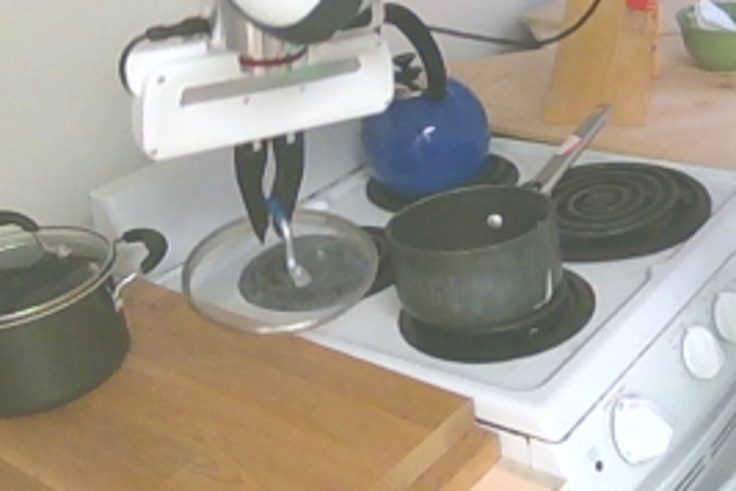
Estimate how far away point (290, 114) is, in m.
0.84
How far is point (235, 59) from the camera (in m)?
0.80
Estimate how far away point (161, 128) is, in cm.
79.2
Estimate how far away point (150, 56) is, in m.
0.78
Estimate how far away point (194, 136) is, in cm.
80.9
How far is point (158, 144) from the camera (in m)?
0.80
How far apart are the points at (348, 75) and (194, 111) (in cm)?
12.2
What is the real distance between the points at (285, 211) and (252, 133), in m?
0.08
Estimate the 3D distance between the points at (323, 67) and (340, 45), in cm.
2.6
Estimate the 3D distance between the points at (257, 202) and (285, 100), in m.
0.09
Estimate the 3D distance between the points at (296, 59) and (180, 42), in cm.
8.3
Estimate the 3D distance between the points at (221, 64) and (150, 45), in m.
0.05
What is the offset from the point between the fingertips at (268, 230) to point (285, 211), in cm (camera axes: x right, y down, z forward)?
1.6, -1.6, -1.4
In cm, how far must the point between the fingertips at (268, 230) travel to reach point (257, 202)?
3.9
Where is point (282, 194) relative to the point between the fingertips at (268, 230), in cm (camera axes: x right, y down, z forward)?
1.5, -3.0, -2.2
